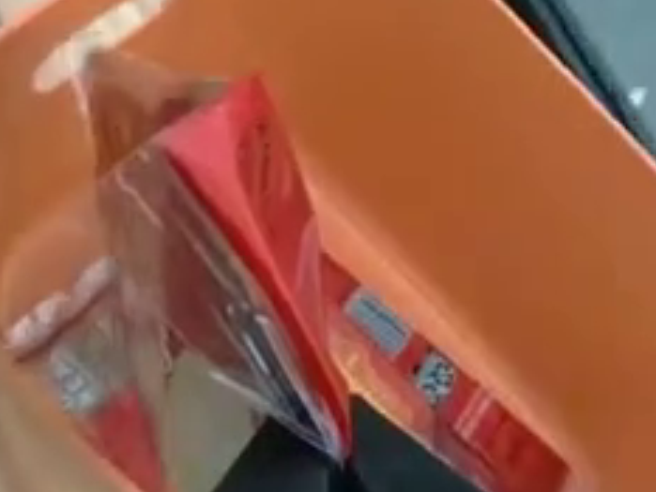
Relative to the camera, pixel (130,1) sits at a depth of 276 mm.
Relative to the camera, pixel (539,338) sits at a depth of 352 mm.
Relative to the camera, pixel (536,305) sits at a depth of 344 mm.
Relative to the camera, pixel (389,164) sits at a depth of 347 mm.
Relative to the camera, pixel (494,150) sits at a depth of 318 mm.
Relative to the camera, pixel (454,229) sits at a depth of 347 mm.
